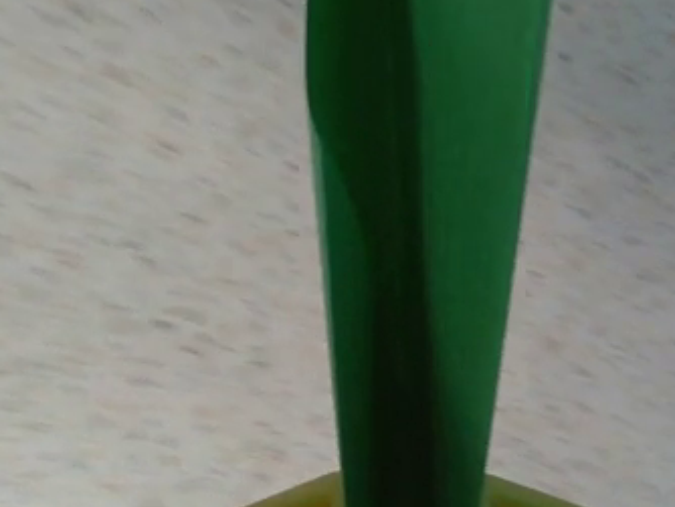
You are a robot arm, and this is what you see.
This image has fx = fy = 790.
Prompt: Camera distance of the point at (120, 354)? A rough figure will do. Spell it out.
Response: Twenty-five centimetres

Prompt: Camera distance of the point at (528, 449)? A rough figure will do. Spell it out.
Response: Twenty-seven centimetres

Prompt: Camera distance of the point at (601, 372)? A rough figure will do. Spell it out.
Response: Twenty-seven centimetres

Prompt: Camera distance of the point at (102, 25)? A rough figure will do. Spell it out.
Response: Twenty-four centimetres

